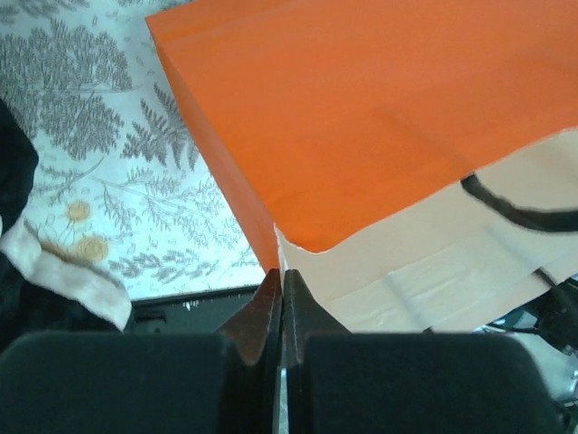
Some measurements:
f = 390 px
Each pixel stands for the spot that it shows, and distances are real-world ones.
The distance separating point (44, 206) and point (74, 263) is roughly 6.0 cm.
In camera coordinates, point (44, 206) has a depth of 34.2 cm.
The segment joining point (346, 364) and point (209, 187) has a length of 36.6 cm.
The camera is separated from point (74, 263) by 36.7 cm.
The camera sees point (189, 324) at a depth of 42.8 cm.
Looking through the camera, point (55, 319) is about 29.5 cm away.
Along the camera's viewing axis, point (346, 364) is 3.2 cm out.
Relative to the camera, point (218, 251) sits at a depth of 41.3 cm.
